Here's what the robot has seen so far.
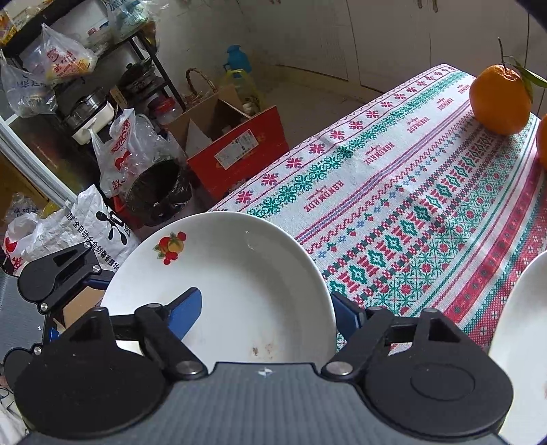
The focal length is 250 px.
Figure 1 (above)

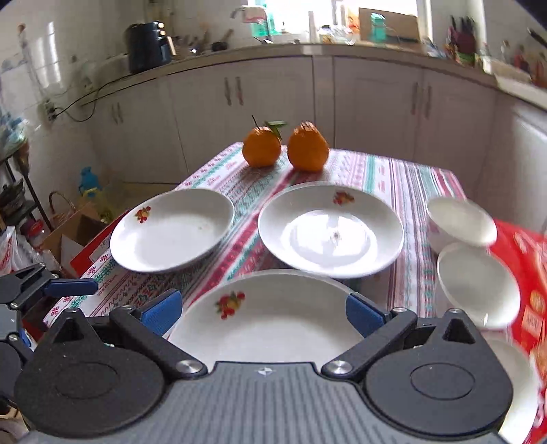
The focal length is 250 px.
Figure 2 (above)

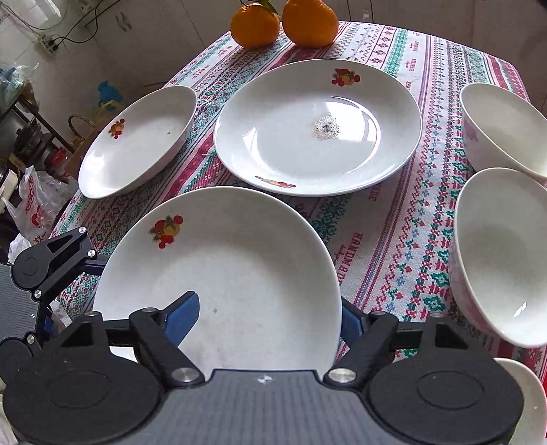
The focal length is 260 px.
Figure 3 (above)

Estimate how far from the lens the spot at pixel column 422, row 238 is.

The z-distance from the camera to the spot at pixel column 422, row 238 is 16.8 centimetres.

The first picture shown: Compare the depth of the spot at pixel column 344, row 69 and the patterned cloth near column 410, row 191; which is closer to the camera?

Of the spot at pixel column 344, row 69 and the patterned cloth near column 410, row 191, the lower depth value goes to the patterned cloth near column 410, row 191.

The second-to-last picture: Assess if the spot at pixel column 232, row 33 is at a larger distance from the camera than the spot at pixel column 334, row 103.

Yes.

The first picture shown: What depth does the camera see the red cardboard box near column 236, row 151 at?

From the lens, the red cardboard box near column 236, row 151 is about 71.6 centimetres away.

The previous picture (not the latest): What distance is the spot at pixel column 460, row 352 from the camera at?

The depth of the spot at pixel column 460, row 352 is 5.2 centimetres.

